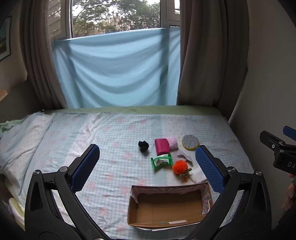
**Can you tell how far the empty cardboard box @ 167,207 is from the camera?**
36.6 cm.

**Could you work out the distance between the blue checked sheet @ 114,133 and the green tissue pack @ 161,161?**
35.6 cm.

**How far back from the lens is the pink knit roll @ 172,143?**
60.7 cm.

**Distance between the magenta pouch @ 161,148 and the point at 235,101 please**
81.5 cm.

**distance camera the magenta pouch @ 161,148**
57.9 cm.

**what depth is the green tissue pack @ 161,161 at**
52.9 cm.

**Is the black scrunchie @ 143,146 nearer the camera than the blue checked sheet @ 114,133 is?**
Yes.

**How much distance separates the camera from the blue cloth @ 118,70?**
96.7 cm.

